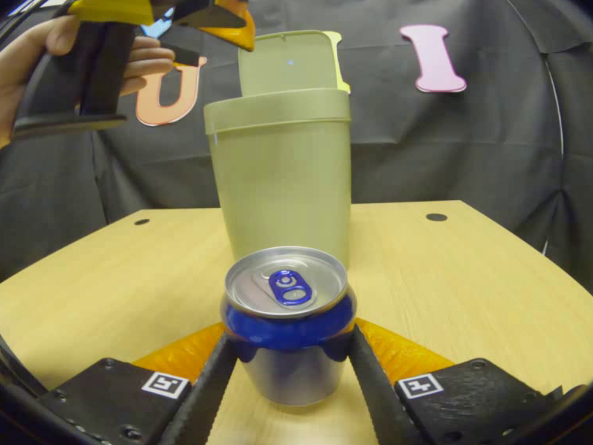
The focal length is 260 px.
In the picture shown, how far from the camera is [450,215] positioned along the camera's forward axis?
0.565 metres

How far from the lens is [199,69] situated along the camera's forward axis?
0.703 metres

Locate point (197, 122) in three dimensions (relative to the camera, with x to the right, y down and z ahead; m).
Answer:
(-0.343, -0.387, 0.755)

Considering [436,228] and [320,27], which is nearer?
[436,228]

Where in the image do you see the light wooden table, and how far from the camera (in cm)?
(459, 291), 28.6 cm

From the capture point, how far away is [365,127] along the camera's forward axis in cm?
67.4

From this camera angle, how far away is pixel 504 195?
1.991 feet

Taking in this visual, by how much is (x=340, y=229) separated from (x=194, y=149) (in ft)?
2.200

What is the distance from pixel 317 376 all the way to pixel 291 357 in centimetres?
3.1

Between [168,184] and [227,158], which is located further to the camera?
[168,184]

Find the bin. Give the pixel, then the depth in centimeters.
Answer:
[282,172], 31.1 centimeters

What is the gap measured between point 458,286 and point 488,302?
0.193 ft

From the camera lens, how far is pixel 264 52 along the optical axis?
383 mm

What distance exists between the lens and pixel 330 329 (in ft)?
0.332

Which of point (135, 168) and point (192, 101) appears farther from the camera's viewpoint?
point (135, 168)

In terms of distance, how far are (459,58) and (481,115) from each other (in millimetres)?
217

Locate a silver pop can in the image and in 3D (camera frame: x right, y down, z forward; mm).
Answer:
[288, 314], at (-3, 43, 97)

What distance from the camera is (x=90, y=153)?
76.4 centimetres

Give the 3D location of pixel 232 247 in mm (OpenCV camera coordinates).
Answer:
(-98, 45, 379)

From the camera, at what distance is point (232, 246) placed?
1.239 ft
